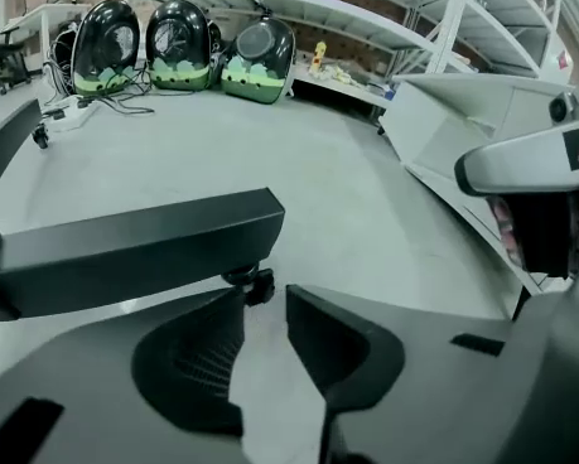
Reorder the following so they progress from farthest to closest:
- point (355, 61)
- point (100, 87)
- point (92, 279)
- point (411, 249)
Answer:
point (355, 61) → point (100, 87) → point (411, 249) → point (92, 279)

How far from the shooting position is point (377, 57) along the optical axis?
115.0cm

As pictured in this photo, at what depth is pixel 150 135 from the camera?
34.3cm

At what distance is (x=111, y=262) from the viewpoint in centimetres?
6.7

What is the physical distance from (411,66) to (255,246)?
1.910 metres

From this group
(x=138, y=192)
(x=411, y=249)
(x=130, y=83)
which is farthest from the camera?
(x=130, y=83)

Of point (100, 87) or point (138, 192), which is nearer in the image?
point (138, 192)

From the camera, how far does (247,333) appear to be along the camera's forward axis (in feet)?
0.563

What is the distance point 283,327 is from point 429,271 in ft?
0.887

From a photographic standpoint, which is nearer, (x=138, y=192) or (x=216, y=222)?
(x=216, y=222)

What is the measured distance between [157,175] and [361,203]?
38.8 centimetres

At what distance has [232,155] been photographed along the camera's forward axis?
0.371 metres

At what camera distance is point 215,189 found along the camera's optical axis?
28.7 centimetres

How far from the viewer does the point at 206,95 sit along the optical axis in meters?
0.665

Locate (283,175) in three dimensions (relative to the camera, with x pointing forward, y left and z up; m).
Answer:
(0.368, 0.011, 0.111)

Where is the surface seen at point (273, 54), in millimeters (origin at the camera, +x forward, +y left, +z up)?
(589, 48, 732)

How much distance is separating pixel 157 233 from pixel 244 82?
2.880ft

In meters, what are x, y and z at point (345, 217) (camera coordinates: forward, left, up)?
(0.332, -0.097, 0.024)

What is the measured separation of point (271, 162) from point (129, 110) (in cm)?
52.6

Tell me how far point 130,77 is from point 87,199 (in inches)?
33.13

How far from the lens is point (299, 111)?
799mm

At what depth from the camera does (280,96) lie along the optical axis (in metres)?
0.761
